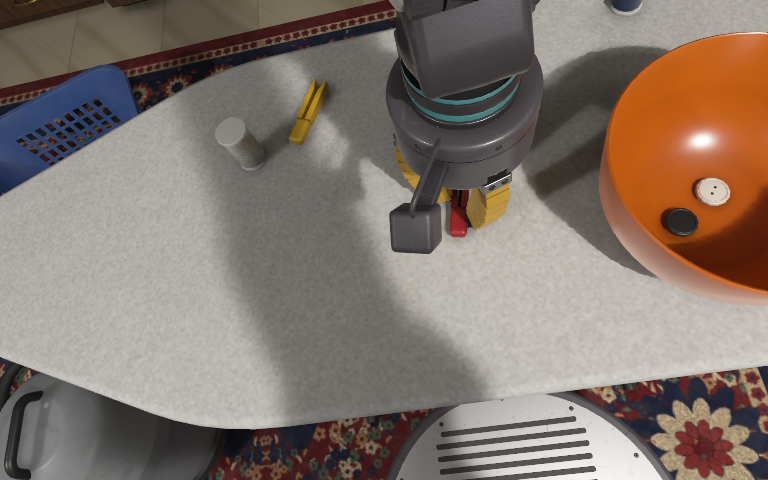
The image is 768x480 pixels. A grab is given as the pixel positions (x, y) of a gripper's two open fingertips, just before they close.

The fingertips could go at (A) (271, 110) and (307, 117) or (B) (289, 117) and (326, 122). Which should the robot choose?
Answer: B

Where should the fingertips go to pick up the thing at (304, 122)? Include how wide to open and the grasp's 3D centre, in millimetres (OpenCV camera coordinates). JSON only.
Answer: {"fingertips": [[293, 111], [326, 118]], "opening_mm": 37, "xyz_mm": [-74, -125, 464]}

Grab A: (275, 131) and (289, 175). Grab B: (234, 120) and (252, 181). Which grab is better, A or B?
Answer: B

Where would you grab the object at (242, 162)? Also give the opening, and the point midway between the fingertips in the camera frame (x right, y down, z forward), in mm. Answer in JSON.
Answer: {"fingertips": [[224, 166], [266, 132]], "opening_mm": 51, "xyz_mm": [-131, -86, 442]}

